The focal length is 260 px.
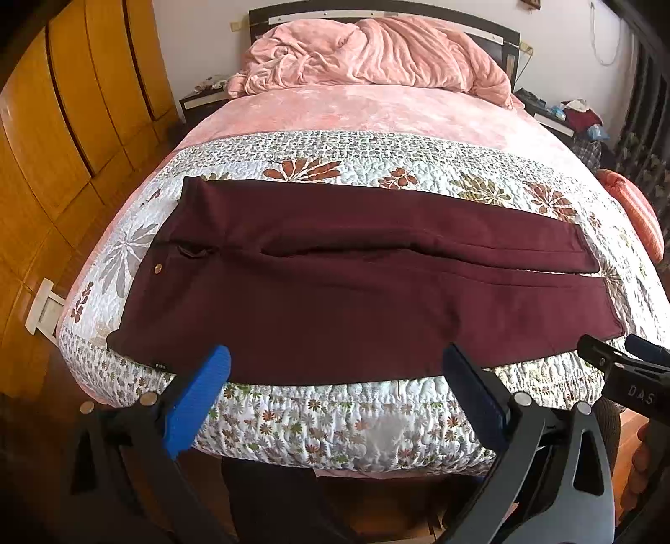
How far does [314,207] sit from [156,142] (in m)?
2.043

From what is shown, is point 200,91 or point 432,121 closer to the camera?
point 432,121

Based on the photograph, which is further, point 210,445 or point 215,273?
point 215,273

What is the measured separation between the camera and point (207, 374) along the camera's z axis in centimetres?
8.9

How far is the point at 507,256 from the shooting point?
35.0 centimetres

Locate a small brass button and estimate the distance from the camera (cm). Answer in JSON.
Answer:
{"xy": [158, 268], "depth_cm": 35.1}

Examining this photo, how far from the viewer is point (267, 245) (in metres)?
0.347

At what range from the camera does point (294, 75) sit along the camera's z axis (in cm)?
94.1

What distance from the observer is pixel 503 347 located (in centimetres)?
27.1

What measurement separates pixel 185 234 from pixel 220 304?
14.7 centimetres

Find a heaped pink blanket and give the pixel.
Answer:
[377,55]

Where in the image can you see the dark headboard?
(498,40)

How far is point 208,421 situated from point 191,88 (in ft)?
7.913

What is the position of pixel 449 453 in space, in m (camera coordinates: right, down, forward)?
(0.120, 0.191, 0.207)

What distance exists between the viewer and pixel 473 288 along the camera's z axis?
321mm

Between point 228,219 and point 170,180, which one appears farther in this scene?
point 170,180

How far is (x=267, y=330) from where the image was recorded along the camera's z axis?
294mm

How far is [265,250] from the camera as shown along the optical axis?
34.6 cm

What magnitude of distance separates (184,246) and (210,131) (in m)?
0.626

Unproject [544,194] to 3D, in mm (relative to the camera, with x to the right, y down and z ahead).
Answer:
(512, -200, 457)

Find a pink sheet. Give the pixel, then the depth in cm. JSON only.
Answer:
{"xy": [369, 112], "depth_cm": 72.2}
